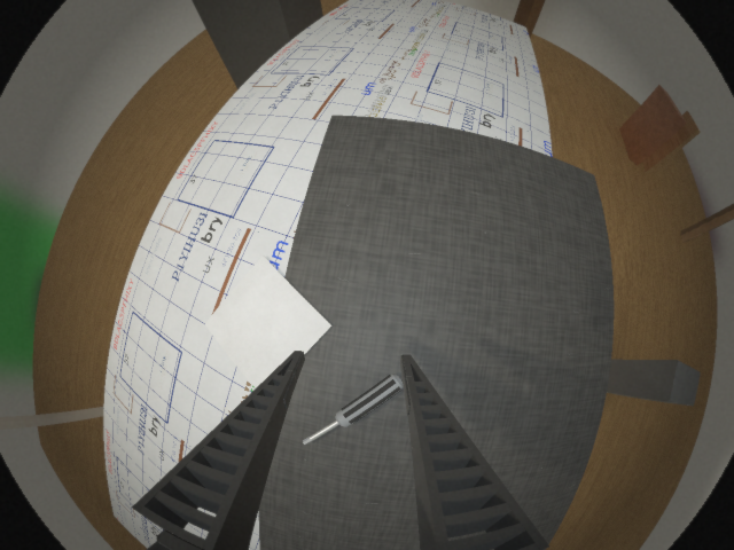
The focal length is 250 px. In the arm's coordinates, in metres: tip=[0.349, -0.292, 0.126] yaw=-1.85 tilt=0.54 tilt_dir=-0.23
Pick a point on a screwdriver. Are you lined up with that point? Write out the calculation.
Screwdriver: pixel (362, 405)
Where the gripper would land: (362, 347)
Gap right in the image ≈ 0.003 m
Gap up in the image ≈ -0.052 m
Image right, in the arm's axes = (cos(yaw), sin(yaw)) = (cos(-1.85), sin(-1.85)) = (-0.276, -0.961)
Image up, in the arm's axes = (-sin(yaw), cos(yaw)) = (0.961, -0.276)
Move = gap right × image right + gap up × image up = 0.003 × (-0.276, -0.961) + (-0.052) × (0.961, -0.276) = (-0.051, 0.011) m
Target = tip + move = (0.349, -0.292) + (-0.051, 0.011) = (0.298, -0.281) m
Length of the move = √((-0.051)² + 0.011²) = 0.052 m
Lined up (within 0.02 m)? 0.052 ≥ 0.02, so no
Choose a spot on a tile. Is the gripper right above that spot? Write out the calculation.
Tile: pixel (265, 322)
Where the gripper would land: (362, 347)
Gap right in the image ≈ -0.101 m
Gap up in the image ≈ 0.020 m
Image right, in the arm's axes = (cos(yaw), sin(yaw)) = (cos(-1.85), sin(-1.85)) = (-0.276, -0.961)
Image up, in the arm's axes = (-sin(yaw), cos(yaw)) = (0.961, -0.276)
Move = gap right × image right + gap up × image up = -0.101 × (-0.276, -0.961) + 0.020 × (0.961, -0.276) = (0.047, 0.092) m
Target = tip + move = (0.349, -0.292) + (0.047, 0.092) = (0.396, -0.200) m
Length of the move = √(0.047² + 0.092²) = 0.103 m
Lined up (within 0.02 m)? 0.103 ≥ 0.02, so no
